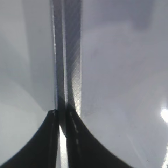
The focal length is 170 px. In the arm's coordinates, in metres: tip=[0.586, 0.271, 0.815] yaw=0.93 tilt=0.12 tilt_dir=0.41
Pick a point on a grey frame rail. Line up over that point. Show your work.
Grey frame rail: at (68, 52)
Spot straight below the gripper: (60, 111)
Gap right in the picture ≈ 0.006 m
Gap up in the picture ≈ 0.049 m
Picture right, in the arm's axes = (cos(yaw), sin(yaw)) = (cos(0.93), sin(0.93)) = (0.598, 0.802)
Picture up, in the arm's axes = (-sin(yaw), cos(yaw)) = (-0.802, 0.598)
Move = gap right * picture right + gap up * picture up = 0.006 * (0.598, 0.802) + 0.049 * (-0.802, 0.598) = (-0.036, 0.034) m
Target = tip + move = (0.586, 0.271) + (-0.036, 0.034) = (0.550, 0.305) m
Length of the move = sqrt((-0.036)^2 + 0.034^2) = 0.050 m
Lined up before the move (within 0.02 m)? 0.050 >= 0.02, so no
